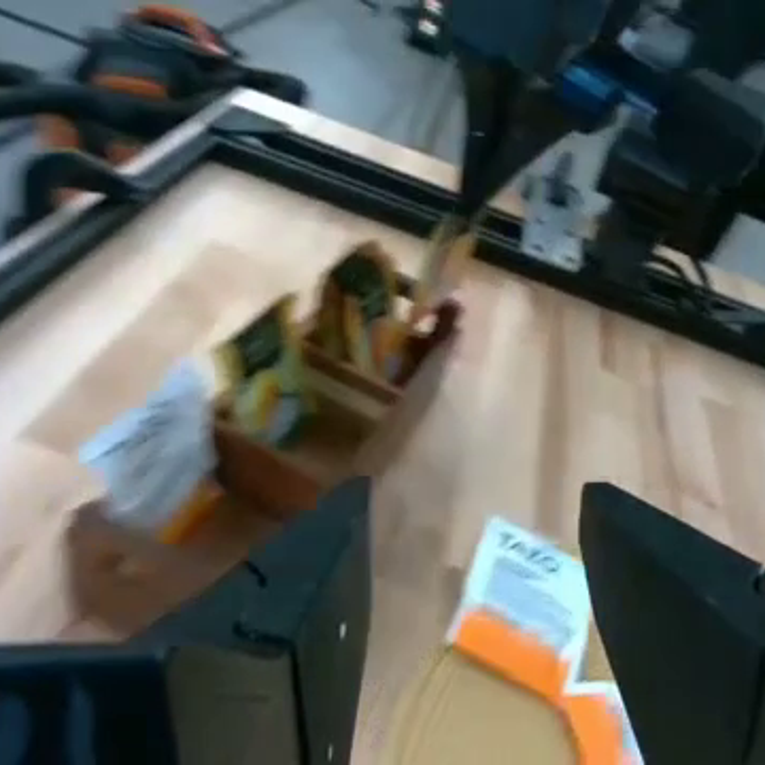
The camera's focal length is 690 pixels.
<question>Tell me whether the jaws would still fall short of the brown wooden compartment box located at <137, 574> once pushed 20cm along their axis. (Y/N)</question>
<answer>N</answer>
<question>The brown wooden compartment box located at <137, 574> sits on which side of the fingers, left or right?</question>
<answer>left</answer>
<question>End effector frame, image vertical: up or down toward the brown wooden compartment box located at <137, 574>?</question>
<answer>down</answer>
